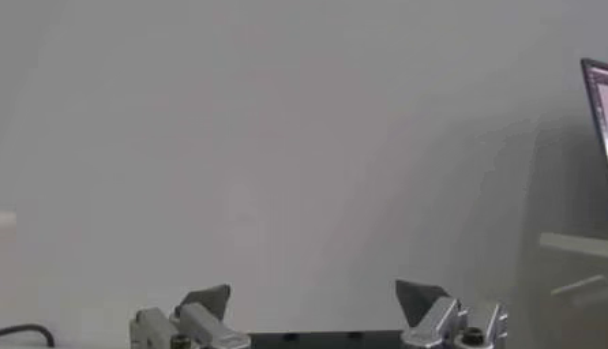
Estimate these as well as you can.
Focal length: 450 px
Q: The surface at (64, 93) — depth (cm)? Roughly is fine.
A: It's 56cm away.
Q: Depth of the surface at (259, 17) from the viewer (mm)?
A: Around 610mm.
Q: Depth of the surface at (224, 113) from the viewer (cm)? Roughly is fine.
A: About 60cm from the camera.
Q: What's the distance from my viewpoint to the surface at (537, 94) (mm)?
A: Around 697mm.
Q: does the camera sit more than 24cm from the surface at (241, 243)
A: yes
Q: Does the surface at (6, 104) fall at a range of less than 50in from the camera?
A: yes
